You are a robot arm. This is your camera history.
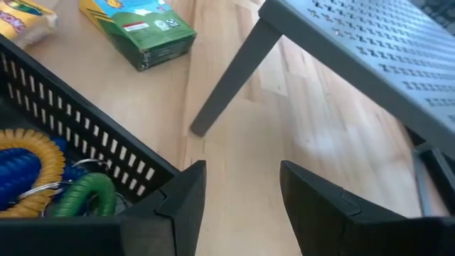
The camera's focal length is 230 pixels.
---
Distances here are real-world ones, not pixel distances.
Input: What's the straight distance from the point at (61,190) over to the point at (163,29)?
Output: 0.173 m
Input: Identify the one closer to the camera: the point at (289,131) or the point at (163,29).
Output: The point at (163,29)
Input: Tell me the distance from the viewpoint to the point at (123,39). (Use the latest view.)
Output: 0.211 m
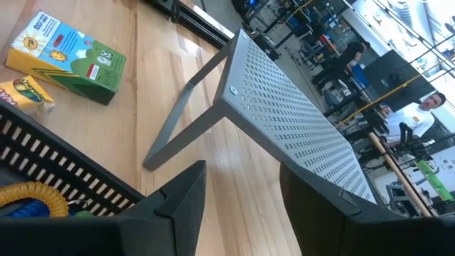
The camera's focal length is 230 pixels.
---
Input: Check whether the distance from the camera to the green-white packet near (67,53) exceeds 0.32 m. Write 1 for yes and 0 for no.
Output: 0
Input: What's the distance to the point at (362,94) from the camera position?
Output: 2.772 m
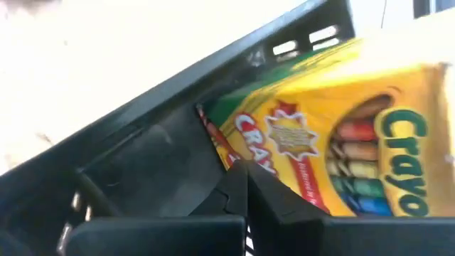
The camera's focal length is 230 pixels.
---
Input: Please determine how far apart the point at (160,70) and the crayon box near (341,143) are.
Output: 0.087 m
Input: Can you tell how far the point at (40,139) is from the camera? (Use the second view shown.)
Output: 0.162 m
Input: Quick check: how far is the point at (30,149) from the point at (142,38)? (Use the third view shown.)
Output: 0.065 m
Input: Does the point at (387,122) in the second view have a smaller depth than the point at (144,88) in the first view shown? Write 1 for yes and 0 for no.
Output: 0
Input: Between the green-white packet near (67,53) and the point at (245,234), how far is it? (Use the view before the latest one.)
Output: 0.310 m
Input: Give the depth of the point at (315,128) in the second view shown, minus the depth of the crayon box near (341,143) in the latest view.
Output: 0.271 m
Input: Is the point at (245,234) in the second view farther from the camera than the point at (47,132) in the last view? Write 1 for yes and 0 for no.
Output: 1
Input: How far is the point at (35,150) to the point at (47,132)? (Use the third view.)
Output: 0.008 m
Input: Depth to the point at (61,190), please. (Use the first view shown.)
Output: 0.121 m
